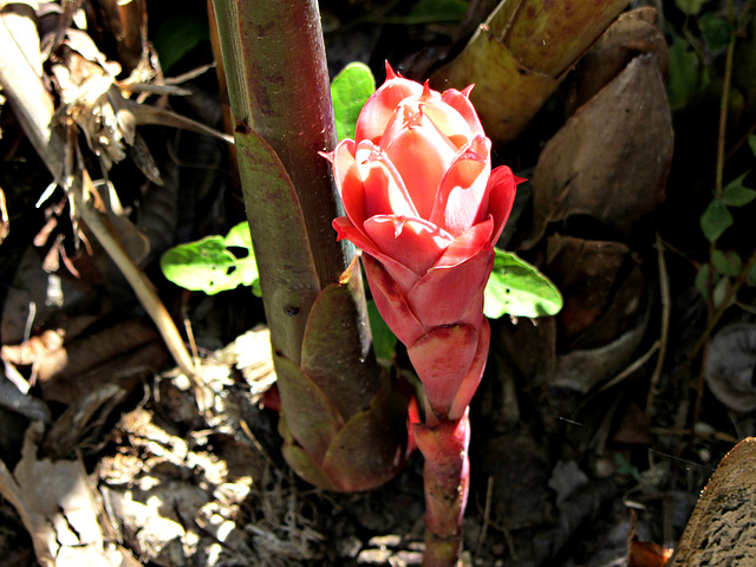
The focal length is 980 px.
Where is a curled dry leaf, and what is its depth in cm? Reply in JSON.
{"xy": [608, 155], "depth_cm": 74.3}
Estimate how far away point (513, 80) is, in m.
0.72
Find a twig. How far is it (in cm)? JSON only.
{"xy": [665, 327], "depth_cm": 83.0}
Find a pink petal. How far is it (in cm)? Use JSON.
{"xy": [418, 156], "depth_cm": 54.2}
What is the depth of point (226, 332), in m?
0.90
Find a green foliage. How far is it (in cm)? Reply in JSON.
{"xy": [214, 262], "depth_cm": 74.3}
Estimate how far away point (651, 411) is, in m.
0.85
